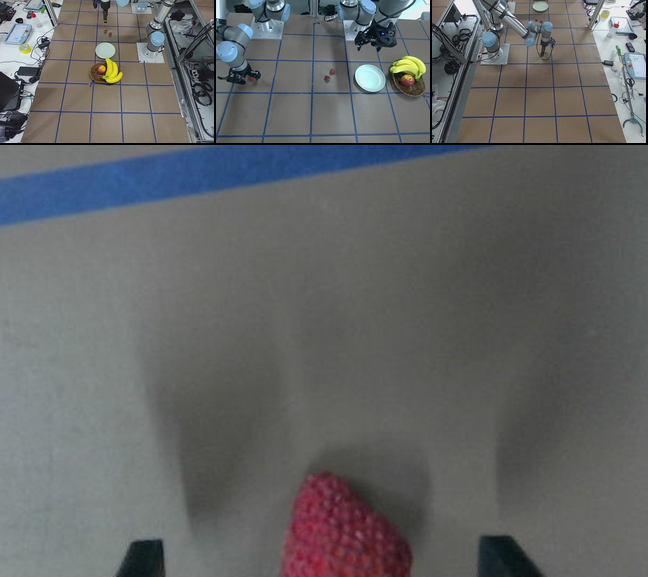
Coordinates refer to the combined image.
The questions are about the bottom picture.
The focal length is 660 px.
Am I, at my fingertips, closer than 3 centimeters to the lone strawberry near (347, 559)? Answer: Yep.
